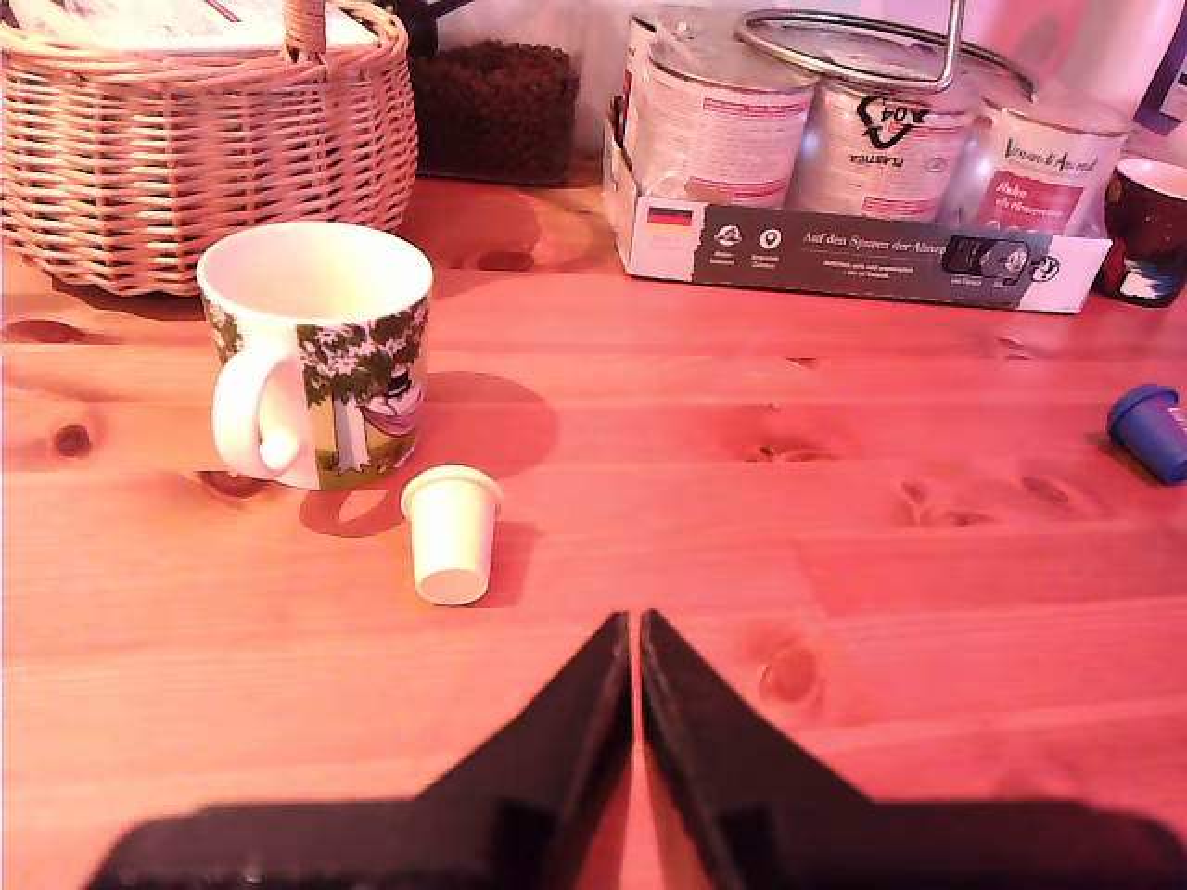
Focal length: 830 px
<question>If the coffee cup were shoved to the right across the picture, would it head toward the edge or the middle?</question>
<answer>the middle</answer>
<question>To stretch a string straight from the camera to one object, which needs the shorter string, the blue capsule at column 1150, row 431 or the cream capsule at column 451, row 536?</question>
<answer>the cream capsule</answer>
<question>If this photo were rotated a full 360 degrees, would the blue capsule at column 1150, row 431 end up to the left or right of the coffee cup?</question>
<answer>right</answer>
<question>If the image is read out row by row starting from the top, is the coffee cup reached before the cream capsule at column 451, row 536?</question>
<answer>yes</answer>
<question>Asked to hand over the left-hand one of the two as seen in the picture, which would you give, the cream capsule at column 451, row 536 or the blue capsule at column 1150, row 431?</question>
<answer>the cream capsule</answer>
